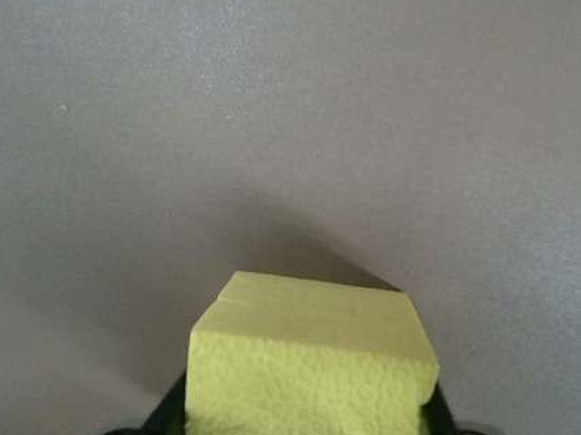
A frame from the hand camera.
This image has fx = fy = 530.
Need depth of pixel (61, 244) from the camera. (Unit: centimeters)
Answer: 19.3
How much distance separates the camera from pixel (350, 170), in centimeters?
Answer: 18.1
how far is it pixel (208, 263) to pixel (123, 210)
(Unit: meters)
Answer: 0.035
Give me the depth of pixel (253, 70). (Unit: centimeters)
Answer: 17.9
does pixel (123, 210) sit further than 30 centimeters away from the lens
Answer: no
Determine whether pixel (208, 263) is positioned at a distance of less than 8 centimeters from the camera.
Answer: no
